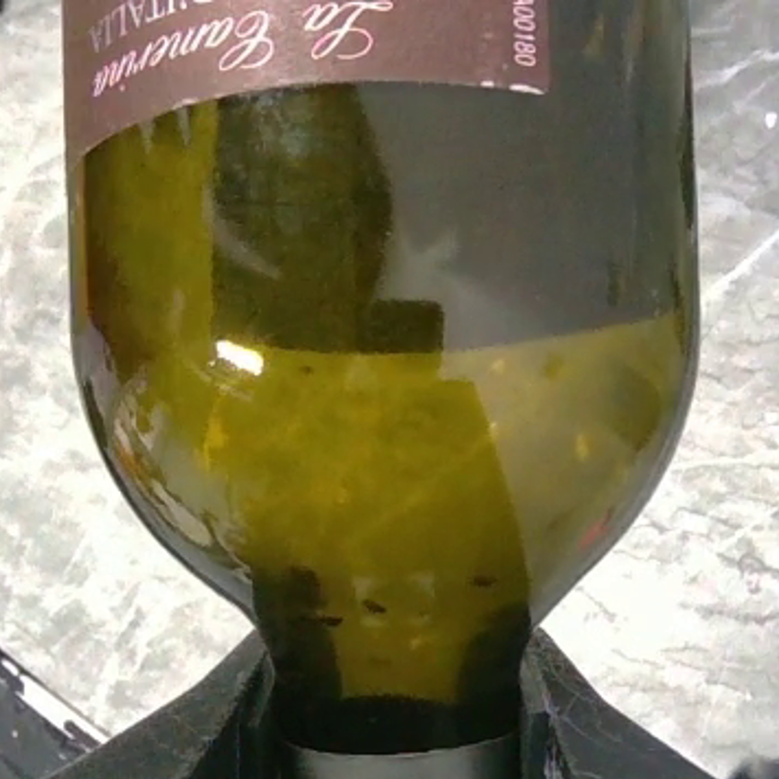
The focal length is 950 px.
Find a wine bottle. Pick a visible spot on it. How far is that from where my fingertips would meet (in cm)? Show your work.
Where the fingertips would meet: pixel (416, 642), depth ≈ 14.9 cm
Wine bottle: pixel (380, 235), depth ≈ 8.9 cm
Forward = object depth − fingertip depth = 8.9 − 14.9 = -6.0 cm
Right of the fingertips ≈ -0.1 cm
Down from the fingertips ≈ -4.5 cm
Distance = √(forward² + right² + down²) = √((-6.0)² + (-0.1)² + (-4.5)²) = 7.5 cm
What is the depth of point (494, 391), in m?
0.094
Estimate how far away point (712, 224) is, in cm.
34.8
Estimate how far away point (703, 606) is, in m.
0.341
